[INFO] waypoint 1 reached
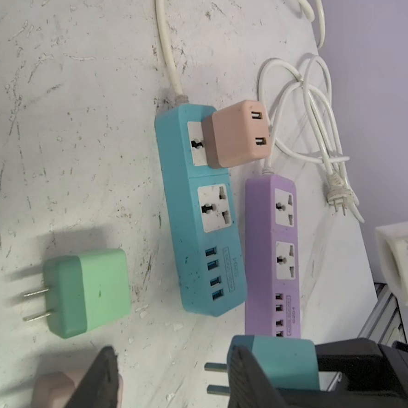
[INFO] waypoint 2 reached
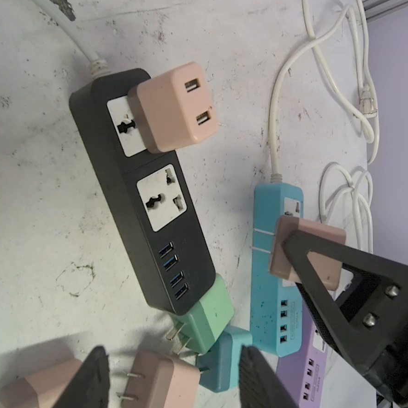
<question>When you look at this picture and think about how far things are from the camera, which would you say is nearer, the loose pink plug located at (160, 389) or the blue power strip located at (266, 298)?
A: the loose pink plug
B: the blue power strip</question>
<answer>A</answer>
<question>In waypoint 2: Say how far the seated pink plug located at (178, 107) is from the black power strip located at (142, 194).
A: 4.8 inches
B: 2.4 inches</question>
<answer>B</answer>
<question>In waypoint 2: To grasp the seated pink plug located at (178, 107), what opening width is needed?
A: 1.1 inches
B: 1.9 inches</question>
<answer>B</answer>
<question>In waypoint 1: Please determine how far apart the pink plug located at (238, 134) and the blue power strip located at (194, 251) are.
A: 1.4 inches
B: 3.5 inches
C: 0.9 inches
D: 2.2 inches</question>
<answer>B</answer>
